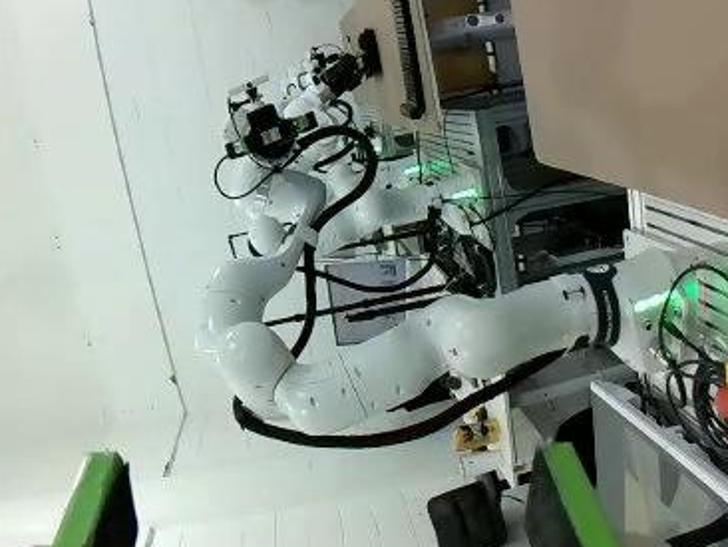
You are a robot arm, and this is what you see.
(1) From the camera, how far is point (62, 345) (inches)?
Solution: 200.6 inches.
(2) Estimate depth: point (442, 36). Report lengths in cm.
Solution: 214.6 centimetres.
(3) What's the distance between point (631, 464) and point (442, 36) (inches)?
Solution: 56.7 inches.
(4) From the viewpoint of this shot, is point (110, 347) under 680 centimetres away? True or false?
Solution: True.
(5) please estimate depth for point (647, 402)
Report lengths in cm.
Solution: 119.9 centimetres.
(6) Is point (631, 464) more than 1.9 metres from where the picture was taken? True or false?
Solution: False.
